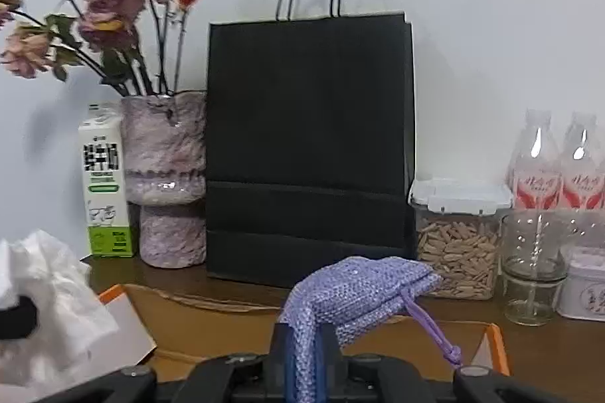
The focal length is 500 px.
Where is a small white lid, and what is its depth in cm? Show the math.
Position in the image: (439, 195)
Opposite edges: (409, 194), (512, 200)
Span in pixels = √((512 - 409)² + (200 - 194)²) = 103 px
Physical span ≈ 11.8 cm
Distance from the camera = focal length × physical span / span in pixels = 500 × 11.8 / 103 = 57.3 cm
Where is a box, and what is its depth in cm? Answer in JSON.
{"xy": [100, 132], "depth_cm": 67.2}
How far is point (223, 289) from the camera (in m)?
0.611
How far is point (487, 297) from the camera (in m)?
0.549
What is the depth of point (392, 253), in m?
0.559
